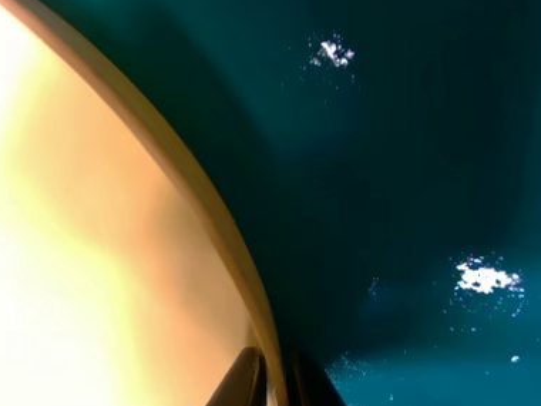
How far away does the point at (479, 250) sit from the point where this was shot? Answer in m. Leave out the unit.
0.08
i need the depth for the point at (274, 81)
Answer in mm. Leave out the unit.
72
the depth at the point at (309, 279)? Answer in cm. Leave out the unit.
9
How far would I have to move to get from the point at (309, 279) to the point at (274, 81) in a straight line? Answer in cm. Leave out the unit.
4
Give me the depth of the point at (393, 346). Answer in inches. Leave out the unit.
3
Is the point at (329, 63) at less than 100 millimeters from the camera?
Yes
